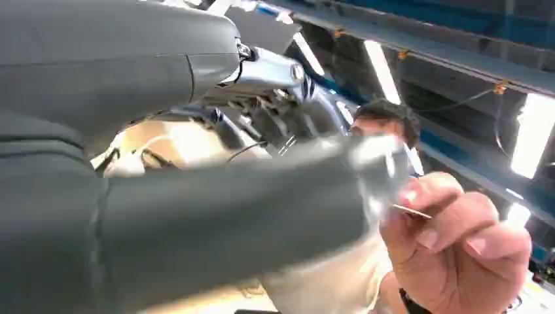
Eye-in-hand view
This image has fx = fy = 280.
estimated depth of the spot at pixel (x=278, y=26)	24.7 inches
